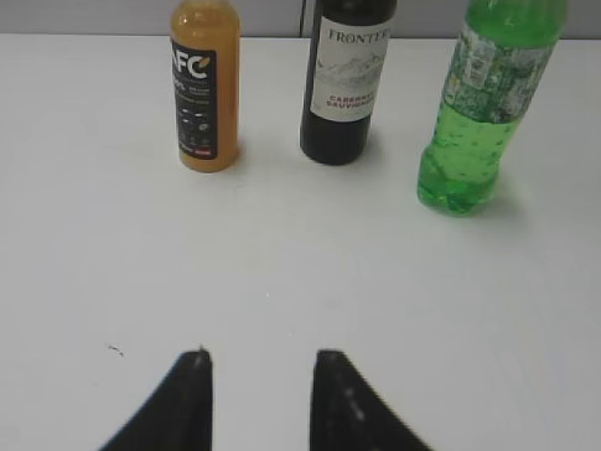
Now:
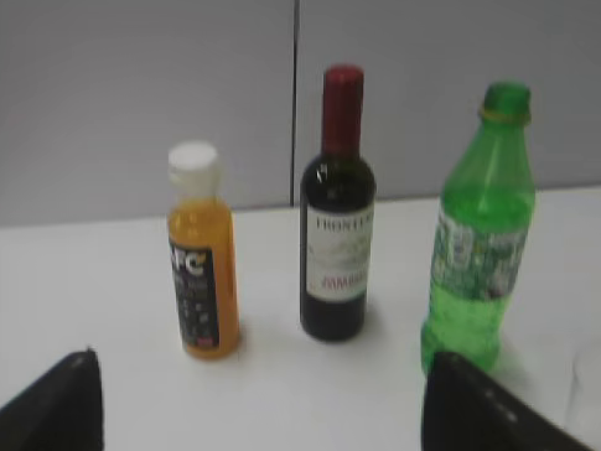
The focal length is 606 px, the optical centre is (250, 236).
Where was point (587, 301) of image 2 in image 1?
[591, 146]
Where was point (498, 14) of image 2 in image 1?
out of view
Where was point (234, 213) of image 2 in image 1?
[239, 36]
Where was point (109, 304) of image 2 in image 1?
[107, 115]
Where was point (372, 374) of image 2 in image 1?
[367, 199]
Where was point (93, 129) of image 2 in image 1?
out of view
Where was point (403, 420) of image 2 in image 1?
[393, 240]
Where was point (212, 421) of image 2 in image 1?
[207, 229]
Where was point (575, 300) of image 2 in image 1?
[579, 144]
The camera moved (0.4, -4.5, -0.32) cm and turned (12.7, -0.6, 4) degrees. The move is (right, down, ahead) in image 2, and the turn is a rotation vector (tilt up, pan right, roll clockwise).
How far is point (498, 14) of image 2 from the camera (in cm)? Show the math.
Same point in image 1: out of view, so can't triangulate
Depth by eye ≈ 69.5 cm
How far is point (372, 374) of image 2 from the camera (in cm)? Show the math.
Same point in image 1: (367, 199)
Lens distortion: small
Without the rotation = (367, 199) rotated by (-12.7, 0.6, -4) degrees = (377, 326)
Disparity in y = 326 - 374 = -48 px
Pixels from centre = 326 - 236 = 90 px
Depth = (focal length · move down - pixels from centre · move ahead) / disparity = (606 · (-4.5) - 90 · (-0.32)) / (-48) = (-2727 - (-28.8)) / (-48) = -2698.2 / (-48) = 56.2 cm
